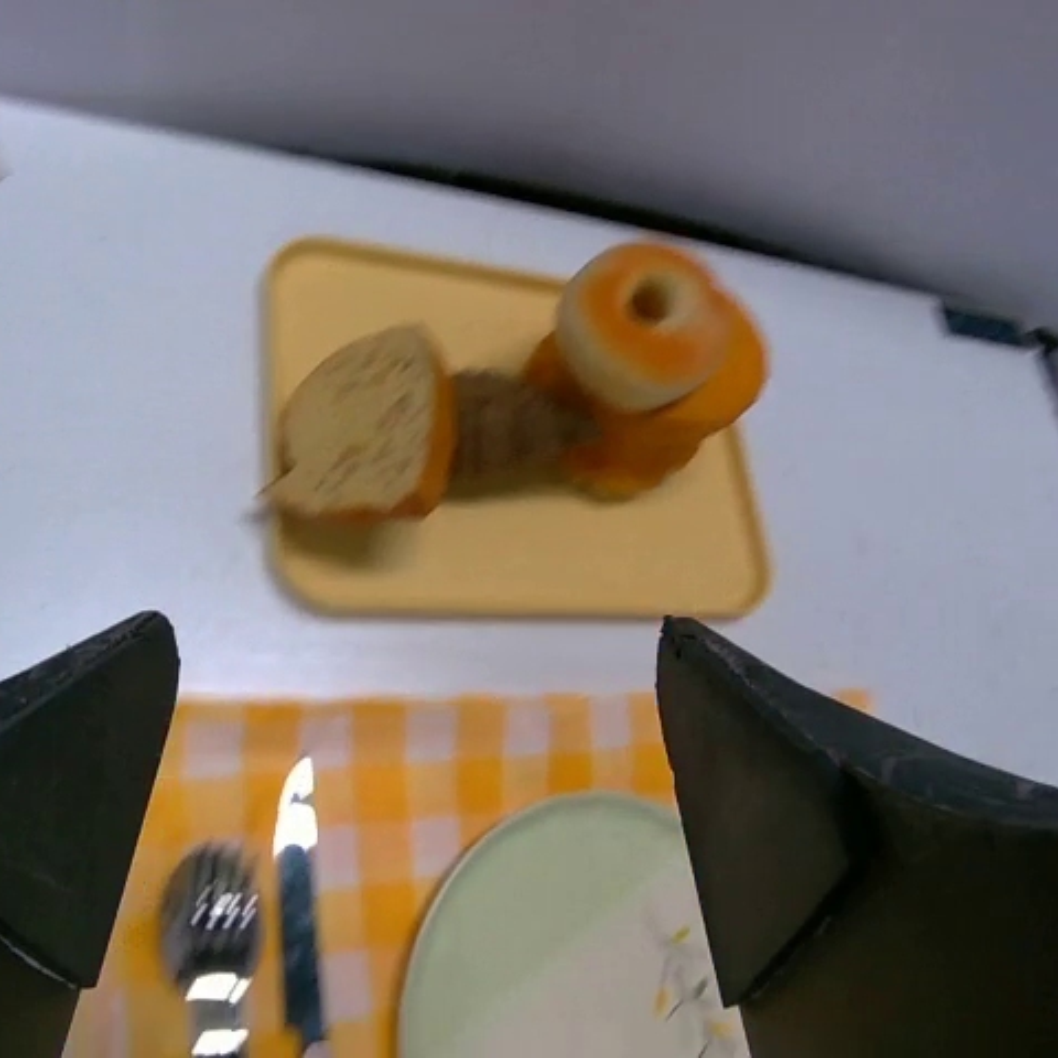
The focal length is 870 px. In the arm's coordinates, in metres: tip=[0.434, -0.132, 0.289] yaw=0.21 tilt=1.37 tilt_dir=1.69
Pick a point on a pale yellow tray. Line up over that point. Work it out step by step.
Pale yellow tray: at (505, 578)
Where the gripper would land: (185, 828)
Offset right in the picture ≈ 0.151 m
Offset up in the picture ≈ 0.141 m
Picture right, in the arm's axes = (cos(yaw), sin(yaw)) = (cos(0.21), sin(0.21)) = (0.978, 0.208)
Picture up, in the arm's axes = (-sin(yaw), cos(yaw)) = (-0.208, 0.978)
Move = offset right * picture right + offset up * picture up = 0.151 * (0.978, 0.208) + 0.141 * (-0.208, 0.978) = (0.118, 0.169) m
New position = tip + move = (0.434, -0.132) + (0.118, 0.169) = (0.552, 0.037) m
Distance to move = sqrt(0.118^2 + 0.169^2) = 0.206 m
Lined up before moving (within 0.02 m)? 0.206 >= 0.02, so no
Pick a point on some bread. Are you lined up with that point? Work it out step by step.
Bread: at (362, 426)
Where the gripper would land: (185, 828)
Offset right in the picture ≈ 0.048 m
Offset up in the picture ≈ 0.179 m
Picture right, in the arm's axes = (cos(yaw), sin(yaw)) = (cos(0.21), sin(0.21)) = (0.978, 0.208)
Picture up, in the arm's axes = (-sin(yaw), cos(yaw)) = (-0.208, 0.978)
Move = offset right * picture right + offset up * picture up = 0.048 * (0.978, 0.208) + 0.179 * (-0.208, 0.978) = (0.010, 0.185) m
New position = tip + move = (0.434, -0.132) + (0.010, 0.185) = (0.444, 0.053) m
Distance to move = sqrt(0.010^2 + 0.185^2) = 0.185 m
Lined up (within 0.02 m)? 0.185 >= 0.02, so no
